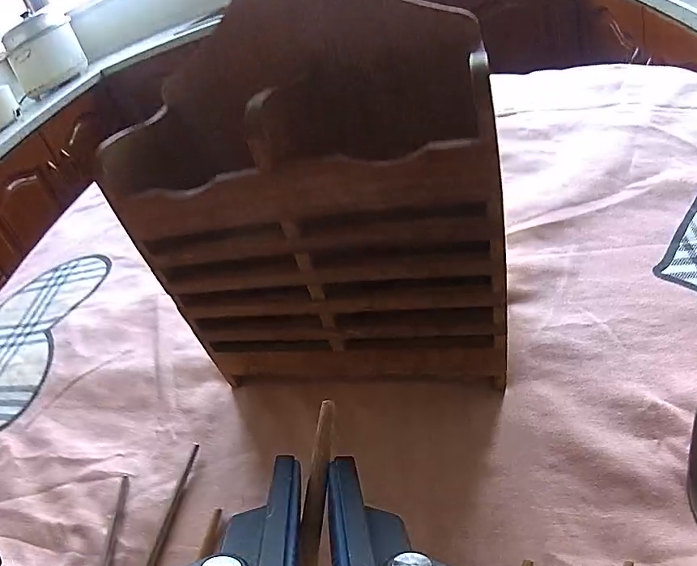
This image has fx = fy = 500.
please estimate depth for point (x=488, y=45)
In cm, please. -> 122.0 cm.
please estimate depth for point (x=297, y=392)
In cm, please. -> 23.5 cm.
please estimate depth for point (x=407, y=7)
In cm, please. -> 17.1 cm.
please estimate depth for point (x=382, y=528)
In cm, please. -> 7.8 cm.
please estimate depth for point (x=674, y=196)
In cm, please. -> 27.9 cm.
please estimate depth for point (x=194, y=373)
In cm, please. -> 26.3 cm.
